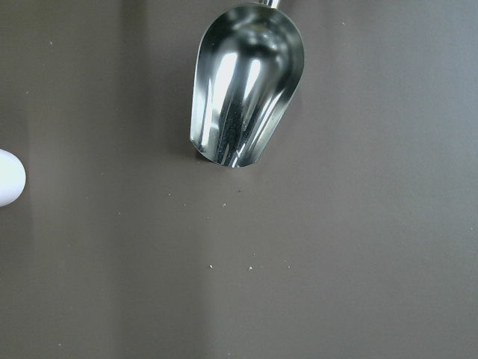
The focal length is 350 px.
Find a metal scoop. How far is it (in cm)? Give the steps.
Pixel: (249, 65)
Endpoints: (195, 77), (295, 88)
Apparent span = √((295 - 195)² + (88 - 77)²) = 101 px
Physical span ≈ 9.2 cm
Distance = focal length · physical span / apparent span = 350 · 9.2 / 101 = 31.9 cm
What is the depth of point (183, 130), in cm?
35.0
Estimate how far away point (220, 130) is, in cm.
33.0
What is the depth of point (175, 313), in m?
0.34
